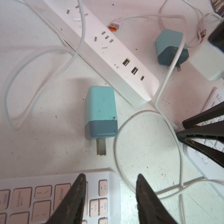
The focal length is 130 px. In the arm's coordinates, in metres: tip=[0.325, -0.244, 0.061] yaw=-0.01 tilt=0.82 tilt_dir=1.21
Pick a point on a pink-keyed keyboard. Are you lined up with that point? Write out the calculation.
Pink-keyed keyboard: pixel (26, 200)
Spot straight below the gripper: (95, 171)
Offset right in the image ≈ -0.062 m
Offset up in the image ≈ -0.019 m
Image right, in the arm's axes = (cos(yaw), sin(yaw)) = (cos(-0.01), sin(-0.01)) = (1.000, -0.010)
Image up, in the arm's axes = (-sin(yaw), cos(yaw)) = (0.010, 1.000)
Move = offset right × image right + offset up × image up = -0.062 × (1.000, -0.010) + (-0.019) × (0.010, 1.000) = (-0.062, -0.018) m
New position = tip + move = (0.325, -0.244) + (-0.062, -0.018) = (0.263, -0.262) m
Length of the move = √((-0.062)² + (-0.018)²) = 0.065 m
Lined up (within 0.02 m)? 0.065 ≥ 0.02, so no
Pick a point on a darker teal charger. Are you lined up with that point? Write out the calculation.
Darker teal charger: pixel (170, 47)
Spot straight below the gripper: (95, 171)
Offset right in the image ≈ 0.102 m
Offset up in the image ≈ 0.157 m
Image right, in the arm's axes = (cos(yaw), sin(yaw)) = (cos(-0.01), sin(-0.01)) = (1.000, -0.010)
Image up, in the arm's axes = (-sin(yaw), cos(yaw)) = (0.010, 1.000)
Move = offset right × image right + offset up × image up = 0.102 × (1.000, -0.010) + 0.157 × (0.010, 1.000) = (0.104, 0.156) m
New position = tip + move = (0.325, -0.244) + (0.104, 0.156) = (0.429, -0.088) m
Length of the move = √(0.104² + 0.156²) = 0.187 m
Lined up (within 0.02 m)? 0.187 ≥ 0.02, so no
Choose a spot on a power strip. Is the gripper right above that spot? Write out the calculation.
Power strip: pixel (104, 50)
Spot straight below the gripper: (95, 171)
Offset right in the image ≈ 0.001 m
Offset up in the image ≈ 0.126 m
Image right, in the arm's axes = (cos(yaw), sin(yaw)) = (cos(-0.01), sin(-0.01)) = (1.000, -0.010)
Image up, in the arm's axes = (-sin(yaw), cos(yaw)) = (0.010, 1.000)
Move = offset right × image right + offset up × image up = 0.001 × (1.000, -0.010) + 0.126 × (0.010, 1.000) = (0.002, 0.126) m
New position = tip + move = (0.325, -0.244) + (0.002, 0.126) = (0.327, -0.118) m
Length of the move = √(0.002² + 0.126²) = 0.126 m
Lined up (within 0.02 m)? 0.126 ≥ 0.02, so no
